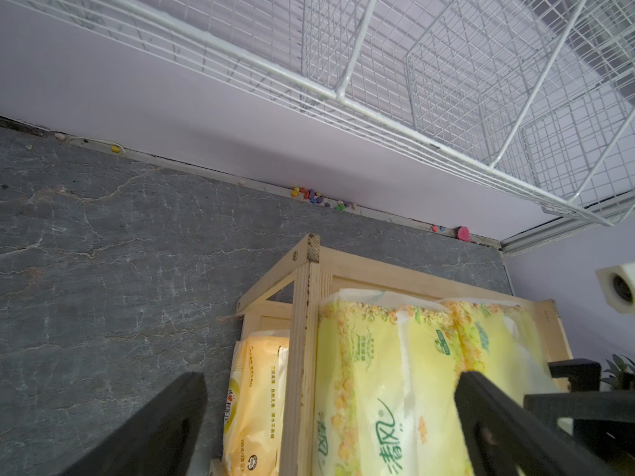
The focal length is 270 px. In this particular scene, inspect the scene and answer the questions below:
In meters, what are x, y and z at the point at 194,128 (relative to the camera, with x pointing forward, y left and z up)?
(0.360, 0.163, 0.137)

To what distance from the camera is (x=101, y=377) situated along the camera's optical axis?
28.2 cm

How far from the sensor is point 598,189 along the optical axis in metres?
0.548

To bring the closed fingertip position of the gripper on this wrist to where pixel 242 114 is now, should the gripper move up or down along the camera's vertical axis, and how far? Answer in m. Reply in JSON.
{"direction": "up", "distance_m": 0.199}

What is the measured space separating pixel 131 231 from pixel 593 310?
909mm

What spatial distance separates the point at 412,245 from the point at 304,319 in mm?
451

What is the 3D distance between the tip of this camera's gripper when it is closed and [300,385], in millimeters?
55

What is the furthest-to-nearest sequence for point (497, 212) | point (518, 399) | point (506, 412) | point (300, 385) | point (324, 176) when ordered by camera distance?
point (497, 212) → point (324, 176) → point (518, 399) → point (300, 385) → point (506, 412)

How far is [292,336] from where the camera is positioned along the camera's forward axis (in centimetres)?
16.4

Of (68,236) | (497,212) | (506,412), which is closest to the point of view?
(506,412)

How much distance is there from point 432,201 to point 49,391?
614 mm

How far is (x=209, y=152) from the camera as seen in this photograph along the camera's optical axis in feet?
1.311

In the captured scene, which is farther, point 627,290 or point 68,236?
point 68,236

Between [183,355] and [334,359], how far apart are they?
0.253 m

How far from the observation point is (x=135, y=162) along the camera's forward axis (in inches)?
14.48

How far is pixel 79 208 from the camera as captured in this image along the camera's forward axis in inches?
12.70

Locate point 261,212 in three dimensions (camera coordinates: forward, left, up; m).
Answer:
(0.425, 0.087, 0.037)

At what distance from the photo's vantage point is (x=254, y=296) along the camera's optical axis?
28.5 cm

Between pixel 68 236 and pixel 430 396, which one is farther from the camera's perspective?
pixel 68 236

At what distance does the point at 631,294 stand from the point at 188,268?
16.04 inches

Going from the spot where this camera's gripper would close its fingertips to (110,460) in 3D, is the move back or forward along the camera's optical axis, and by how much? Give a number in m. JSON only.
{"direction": "back", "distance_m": 0.031}

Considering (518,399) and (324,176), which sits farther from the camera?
(324,176)

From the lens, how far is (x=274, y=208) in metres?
0.438

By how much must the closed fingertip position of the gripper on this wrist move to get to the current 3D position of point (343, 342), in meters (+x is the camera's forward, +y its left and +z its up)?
(0.044, -0.010, -0.002)

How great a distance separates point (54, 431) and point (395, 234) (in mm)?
527

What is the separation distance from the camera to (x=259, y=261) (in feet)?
1.303

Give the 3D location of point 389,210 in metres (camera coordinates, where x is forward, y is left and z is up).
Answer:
(0.574, -0.157, 0.055)
